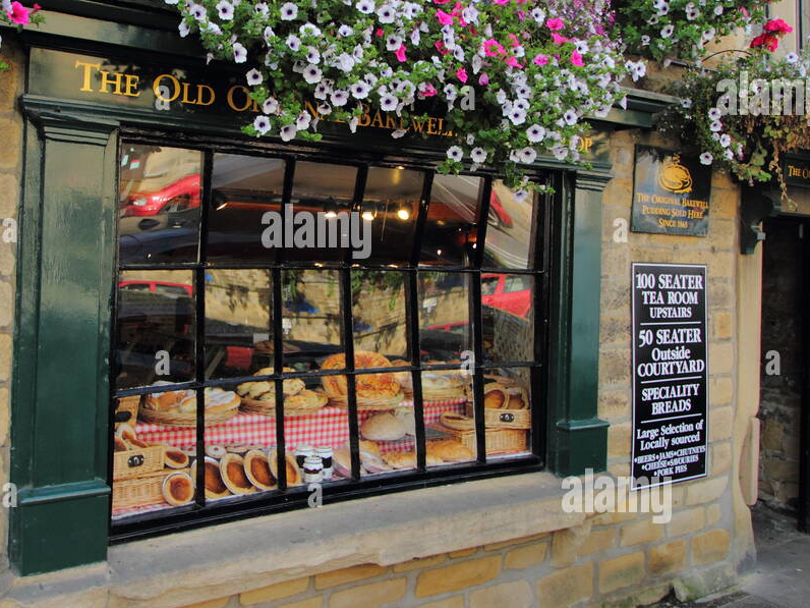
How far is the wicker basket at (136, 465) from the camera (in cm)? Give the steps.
Edges: (113, 465), (165, 457)
Real span ≈ 23.8 cm
Span in the image = √((165 − 113)² + (465 − 457)²) = 53 px
Focal length ≈ 730 px
Depth = focal length × real span ÷ span in the image = 730 × 23.8 ÷ 53 = 327.8 cm
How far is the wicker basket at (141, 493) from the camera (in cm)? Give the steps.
Edges: (112, 497), (162, 488)
Real span ≈ 23.0 cm
Span in the image = √((162 − 112)² + (497 − 488)²) = 51 px
Depth = focal length × real span ÷ span in the image = 730 × 23.0 ÷ 51 = 329.2 cm
